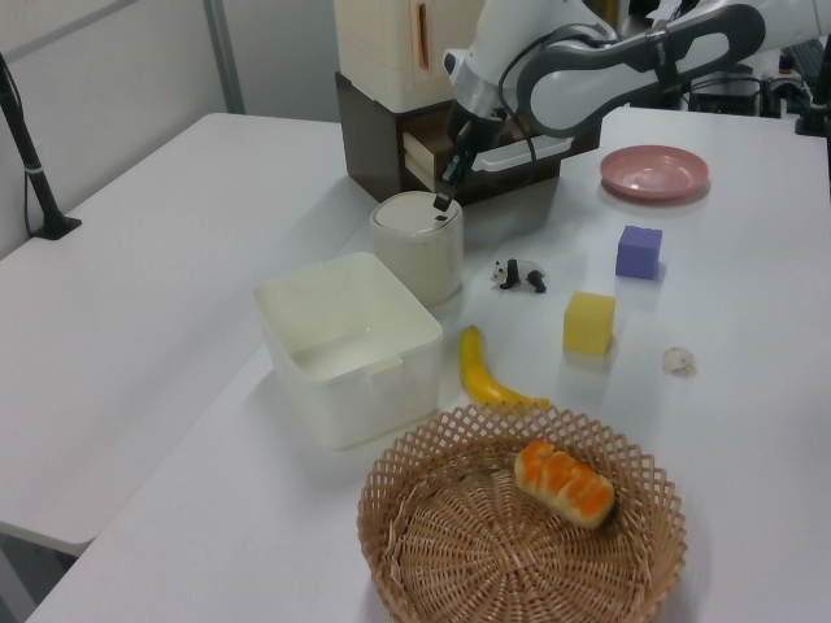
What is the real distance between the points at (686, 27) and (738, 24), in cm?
4.9
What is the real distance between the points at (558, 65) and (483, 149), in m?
0.21
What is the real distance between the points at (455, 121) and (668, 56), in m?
0.30
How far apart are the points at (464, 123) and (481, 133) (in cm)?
2.5
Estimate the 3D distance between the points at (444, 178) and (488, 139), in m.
0.08
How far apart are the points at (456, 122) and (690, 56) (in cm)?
31.5
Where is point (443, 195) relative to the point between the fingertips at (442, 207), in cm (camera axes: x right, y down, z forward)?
0.1, -1.3, -2.8
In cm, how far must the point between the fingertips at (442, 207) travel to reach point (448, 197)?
3.4
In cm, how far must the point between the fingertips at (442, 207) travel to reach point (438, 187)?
6.8
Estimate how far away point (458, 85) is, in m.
1.00
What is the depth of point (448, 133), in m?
1.05
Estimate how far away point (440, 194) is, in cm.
112.8
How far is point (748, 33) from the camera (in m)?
0.80
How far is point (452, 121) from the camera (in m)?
1.04
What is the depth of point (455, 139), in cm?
104.2
